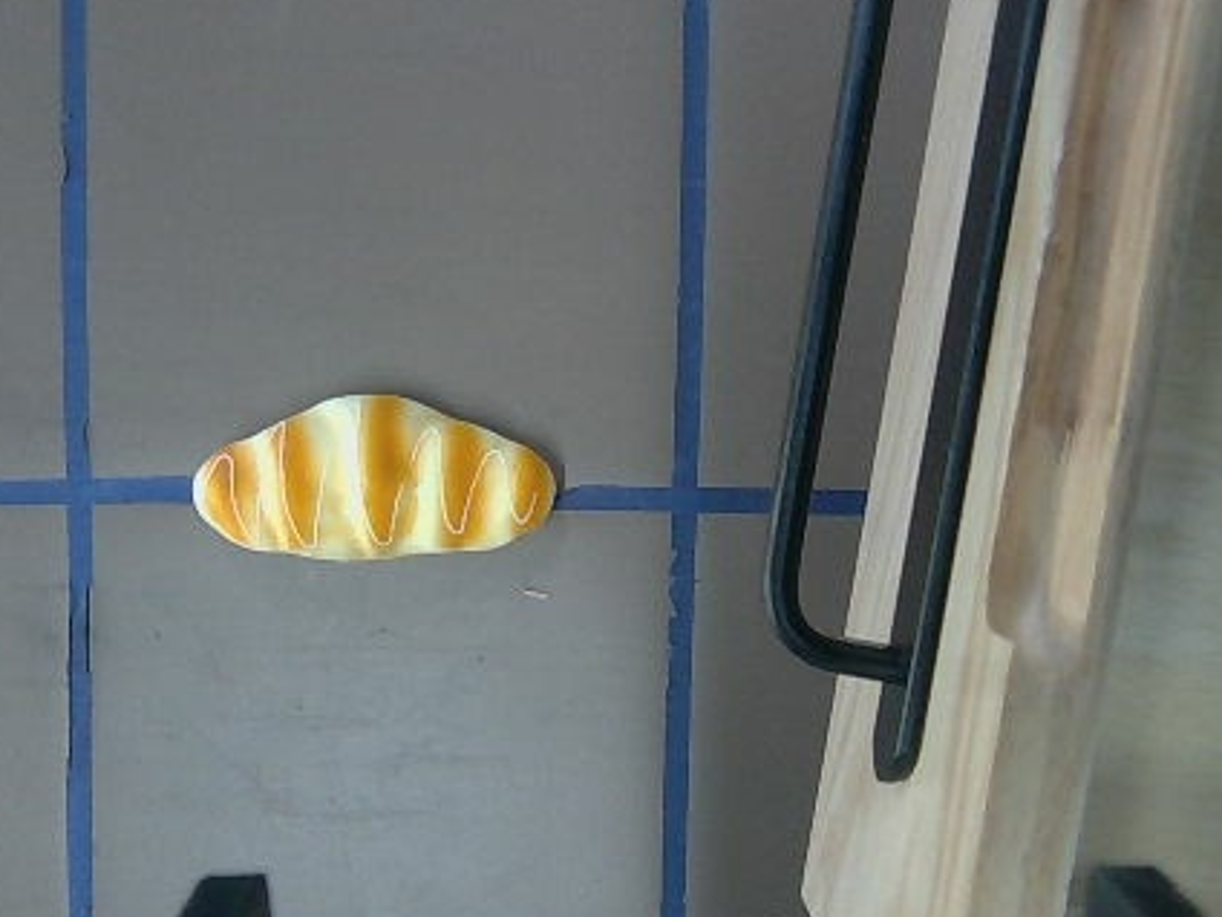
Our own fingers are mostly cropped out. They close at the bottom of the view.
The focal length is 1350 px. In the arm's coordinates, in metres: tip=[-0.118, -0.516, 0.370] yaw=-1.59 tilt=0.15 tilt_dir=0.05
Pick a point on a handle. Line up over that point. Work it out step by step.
Handle: pixel (897, 664)
Where the gripper would land: (644, 629)
Error right in the picture: about 0.046 m
Error up in the picture: about 0.016 m (measured in the arm's xy plane; from this camera angle, the point appears below the landing spot)
Picture right, in the arm's axes = (cos(yaw), sin(yaw)) = (cos(-1.59), sin(-1.59)) = (-0.019, -1.000)
Picture up, in the arm's axes = (-sin(yaw), cos(yaw)) = (1.000, -0.019)
Move = error right * picture right + error up * picture up = 0.046 * (-0.019, -1.000) + 0.016 * (1.000, -0.019) = (0.015, -0.046) m
Goal = tip + move = (-0.118, -0.516) + (0.015, -0.046) = (-0.103, -0.562) m
Length of the move = sqrt(0.015^2 + (-0.046)^2) = 0.048 m
Lined up already (within 0.02 m)? 0.048 >= 0.02, so no
